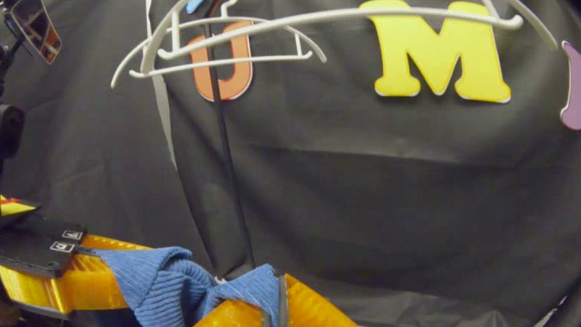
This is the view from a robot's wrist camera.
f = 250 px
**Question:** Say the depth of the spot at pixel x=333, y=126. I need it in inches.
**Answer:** Roughly 24.6 inches.

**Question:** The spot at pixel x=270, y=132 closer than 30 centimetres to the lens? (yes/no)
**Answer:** No.

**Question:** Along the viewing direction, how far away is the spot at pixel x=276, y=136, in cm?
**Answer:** Roughly 69.8 centimetres.

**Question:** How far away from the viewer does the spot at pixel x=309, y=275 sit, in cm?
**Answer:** Roughly 87.1 centimetres.

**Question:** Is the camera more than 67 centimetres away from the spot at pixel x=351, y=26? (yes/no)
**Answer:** No.

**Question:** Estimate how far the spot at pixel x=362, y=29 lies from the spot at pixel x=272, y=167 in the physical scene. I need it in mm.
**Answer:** Roughly 519 millimetres.

